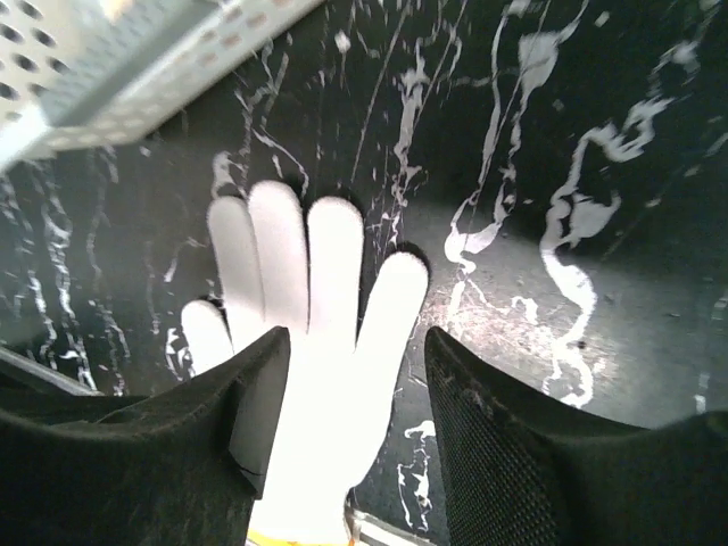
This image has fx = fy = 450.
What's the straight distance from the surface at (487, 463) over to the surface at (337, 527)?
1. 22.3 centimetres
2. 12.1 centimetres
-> 1
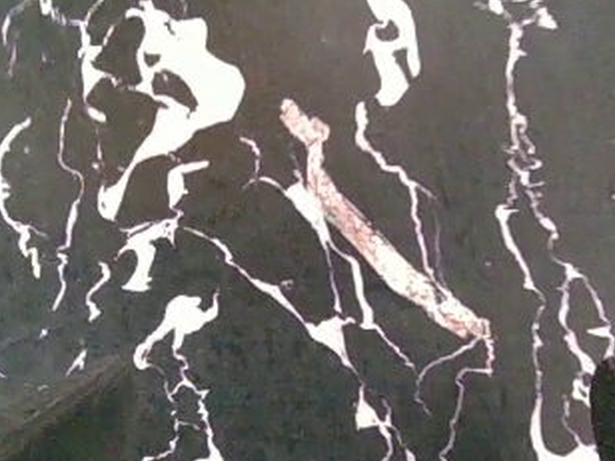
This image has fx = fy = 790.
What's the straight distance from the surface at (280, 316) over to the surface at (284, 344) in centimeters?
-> 0.7 centimetres
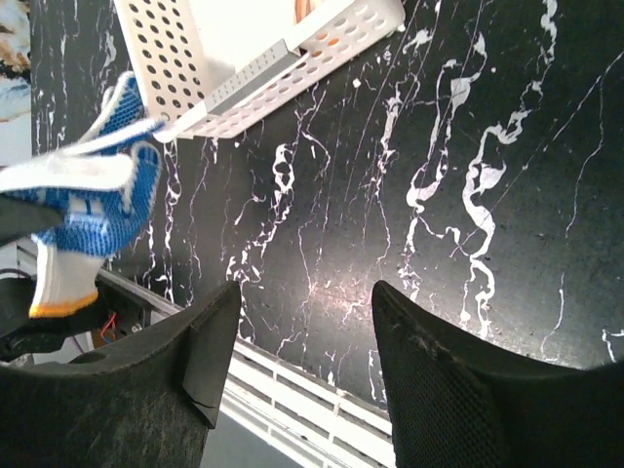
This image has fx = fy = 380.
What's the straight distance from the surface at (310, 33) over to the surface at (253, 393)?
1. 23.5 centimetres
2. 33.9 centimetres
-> 2
